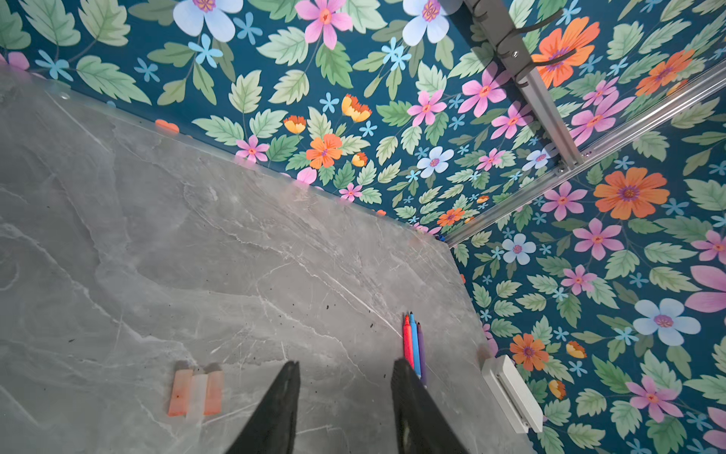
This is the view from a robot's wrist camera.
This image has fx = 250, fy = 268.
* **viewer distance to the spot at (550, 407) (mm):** 640
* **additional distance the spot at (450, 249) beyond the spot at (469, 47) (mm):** 510
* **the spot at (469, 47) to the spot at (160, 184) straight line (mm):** 507
